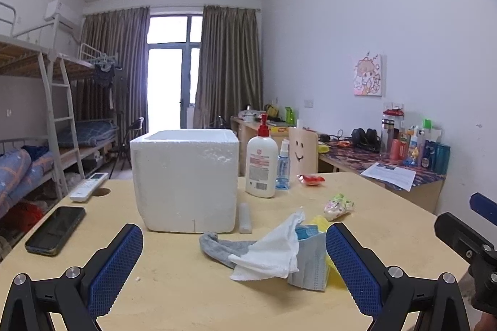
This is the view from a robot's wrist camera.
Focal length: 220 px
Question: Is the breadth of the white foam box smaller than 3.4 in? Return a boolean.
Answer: false

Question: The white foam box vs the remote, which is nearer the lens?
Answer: the white foam box

